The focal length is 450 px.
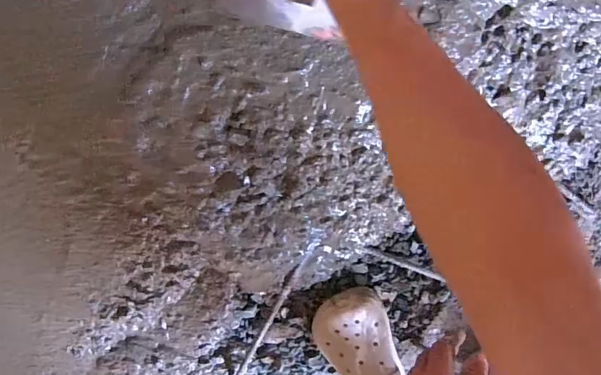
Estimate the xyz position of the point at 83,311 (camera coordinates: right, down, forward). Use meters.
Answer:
(-0.312, 0.170, 0.558)

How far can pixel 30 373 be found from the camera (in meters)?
0.612

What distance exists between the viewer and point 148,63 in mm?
408

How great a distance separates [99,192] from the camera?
0.469m

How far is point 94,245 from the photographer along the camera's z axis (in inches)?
19.64

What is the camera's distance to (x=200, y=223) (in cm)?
51.2

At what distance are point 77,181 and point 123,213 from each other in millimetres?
66

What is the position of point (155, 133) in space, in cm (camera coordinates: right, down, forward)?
(-15.1, -5.7, 44.1)

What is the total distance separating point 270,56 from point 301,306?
0.394 metres

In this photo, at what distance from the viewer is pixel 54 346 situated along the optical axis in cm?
58.8

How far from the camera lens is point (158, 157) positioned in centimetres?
45.3

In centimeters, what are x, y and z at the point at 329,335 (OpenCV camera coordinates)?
(4.1, 22.2, 64.0)

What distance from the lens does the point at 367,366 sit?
61.6 cm

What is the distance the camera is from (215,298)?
60.9 cm
